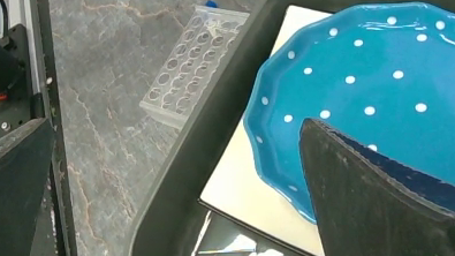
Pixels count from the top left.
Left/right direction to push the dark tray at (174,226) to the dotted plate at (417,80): right.
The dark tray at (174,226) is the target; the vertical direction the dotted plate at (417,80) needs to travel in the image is down.
